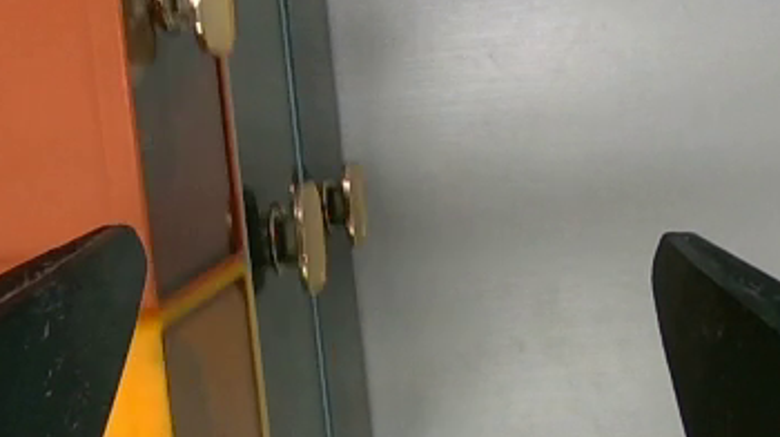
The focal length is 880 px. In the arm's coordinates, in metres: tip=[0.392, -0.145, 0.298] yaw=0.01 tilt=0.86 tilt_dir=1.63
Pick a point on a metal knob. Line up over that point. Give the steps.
Metal knob: pixel (346, 197)
Going straight down, the gripper lands at: (456, 160)
Error right in the image ≈ -0.046 m
Error up in the image ≈ -0.014 m
Image right, in the arm's axes = (cos(yaw), sin(yaw)) = (cos(0.01), sin(0.01)) = (1.000, 0.010)
Image up, in the arm's axes = (-sin(yaw), cos(yaw)) = (-0.010, 1.000)
Move = error right × image right + error up × image up = -0.046 × (1.000, 0.010) + (-0.014) × (-0.010, 1.000) = (-0.046, -0.014) m
Goal = tip + move = (0.392, -0.145) + (-0.046, -0.014) = (0.346, -0.159) m
Length of the move = √((-0.046)² + (-0.014)²) = 0.048 m
Lined up before moving (within 0.02 m)? 0.048 ≥ 0.02, so no
